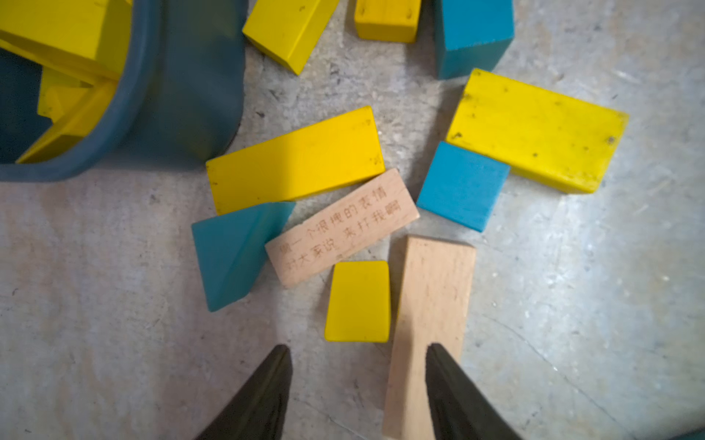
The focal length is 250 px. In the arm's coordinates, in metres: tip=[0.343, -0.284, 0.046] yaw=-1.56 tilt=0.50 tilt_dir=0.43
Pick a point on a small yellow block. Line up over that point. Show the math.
Small yellow block: pixel (357, 301)
Going straight down, the gripper lands at: (364, 337)
Error right in the image ≈ -0.004 m
Error up in the image ≈ 0.013 m
Image right, in the arm's axes = (cos(yaw), sin(yaw)) = (cos(-1.56), sin(-1.56)) = (0.011, -1.000)
Image up, in the arm's axes = (-sin(yaw), cos(yaw)) = (1.000, 0.011)
Move = error right × image right + error up × image up = -0.004 × (0.011, -1.000) + 0.013 × (1.000, 0.011) = (0.013, 0.004) m
Target = tip + move = (0.343, -0.284) + (0.013, 0.004) = (0.356, -0.280) m
Length of the move = √(0.013² + 0.004²) = 0.014 m
Lined up already (within 0.02 m)? 0.014 < 0.02, so yes
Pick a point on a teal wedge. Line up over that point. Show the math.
Teal wedge: pixel (233, 251)
Going straight down, the gripper lands at: (364, 337)
Error right in the image ≈ -0.056 m
Error up in the image ≈ 0.036 m
Image right, in the arm's axes = (cos(yaw), sin(yaw)) = (cos(-1.56), sin(-1.56)) = (0.011, -1.000)
Image up, in the arm's axes = (-sin(yaw), cos(yaw)) = (1.000, 0.011)
Move = error right × image right + error up × image up = -0.056 × (0.011, -1.000) + 0.036 × (1.000, 0.011) = (0.035, 0.056) m
Target = tip + move = (0.343, -0.284) + (0.035, 0.056) = (0.378, -0.228) m
Length of the move = √(0.035² + 0.056²) = 0.066 m
Lined up already (within 0.02 m)? 0.066 ≥ 0.02, so no
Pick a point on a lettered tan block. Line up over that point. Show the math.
Lettered tan block: pixel (343, 228)
Going straight down, the gripper lands at: (364, 337)
Error right in the image ≈ -0.010 m
Error up in the image ≈ 0.045 m
Image right, in the arm's axes = (cos(yaw), sin(yaw)) = (cos(-1.56), sin(-1.56)) = (0.011, -1.000)
Image up, in the arm's axes = (-sin(yaw), cos(yaw)) = (1.000, 0.011)
Move = error right × image right + error up × image up = -0.010 × (0.011, -1.000) + 0.045 × (1.000, 0.011) = (0.045, 0.010) m
Target = tip + move = (0.343, -0.284) + (0.045, 0.010) = (0.388, -0.274) m
Length of the move = √(0.045² + 0.010²) = 0.046 m
Lined up already (within 0.02 m)? 0.046 ≥ 0.02, so no
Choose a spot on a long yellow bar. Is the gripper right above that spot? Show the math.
Long yellow bar: pixel (296, 160)
Going straight down, the gripper lands at: (364, 337)
Error right in the image ≈ -0.033 m
Error up in the image ≈ 0.075 m
Image right, in the arm's axes = (cos(yaw), sin(yaw)) = (cos(-1.56), sin(-1.56)) = (0.011, -1.000)
Image up, in the arm's axes = (-sin(yaw), cos(yaw)) = (1.000, 0.011)
Move = error right × image right + error up × image up = -0.033 × (0.011, -1.000) + 0.075 × (1.000, 0.011) = (0.075, 0.034) m
Target = tip + move = (0.343, -0.284) + (0.075, 0.034) = (0.418, -0.250) m
Length of the move = √(0.075² + 0.034²) = 0.082 m
Lined up (within 0.02 m)? 0.082 ≥ 0.02, so no
